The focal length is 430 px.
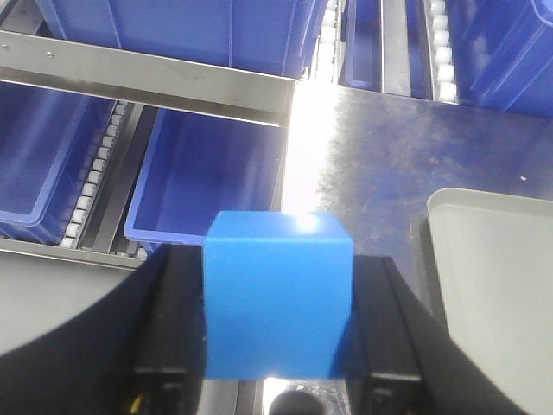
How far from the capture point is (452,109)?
0.500 m

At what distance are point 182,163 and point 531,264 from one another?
838 mm

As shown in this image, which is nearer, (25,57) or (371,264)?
(371,264)

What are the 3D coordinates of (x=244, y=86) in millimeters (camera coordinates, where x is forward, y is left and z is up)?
(545, 27, 128)

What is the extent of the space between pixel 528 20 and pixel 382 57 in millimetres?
159

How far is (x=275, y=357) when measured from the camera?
10.0cm

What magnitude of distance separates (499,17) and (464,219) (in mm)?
272

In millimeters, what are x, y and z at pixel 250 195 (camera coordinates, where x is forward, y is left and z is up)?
(1043, 37, -22)

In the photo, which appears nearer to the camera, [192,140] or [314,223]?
[314,223]

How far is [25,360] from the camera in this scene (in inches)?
2.59

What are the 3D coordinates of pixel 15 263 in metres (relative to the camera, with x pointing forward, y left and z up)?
(1.090, 0.633, -0.194)

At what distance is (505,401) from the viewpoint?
0.065 meters

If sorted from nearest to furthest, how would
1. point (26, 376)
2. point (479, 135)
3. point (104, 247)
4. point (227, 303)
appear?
point (26, 376), point (227, 303), point (479, 135), point (104, 247)

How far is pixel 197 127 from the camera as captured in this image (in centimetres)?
116.0

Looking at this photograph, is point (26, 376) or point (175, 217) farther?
point (175, 217)

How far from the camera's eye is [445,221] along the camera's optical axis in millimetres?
387

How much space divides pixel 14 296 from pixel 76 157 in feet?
1.272

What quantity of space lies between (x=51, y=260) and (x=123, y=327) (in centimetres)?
116.7

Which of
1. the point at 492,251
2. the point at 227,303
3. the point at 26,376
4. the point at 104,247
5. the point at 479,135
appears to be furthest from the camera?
the point at 104,247

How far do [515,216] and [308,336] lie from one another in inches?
15.05

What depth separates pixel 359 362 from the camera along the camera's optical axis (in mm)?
82

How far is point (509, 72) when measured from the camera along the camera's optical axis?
47.9cm

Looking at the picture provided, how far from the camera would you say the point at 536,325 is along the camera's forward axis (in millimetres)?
347
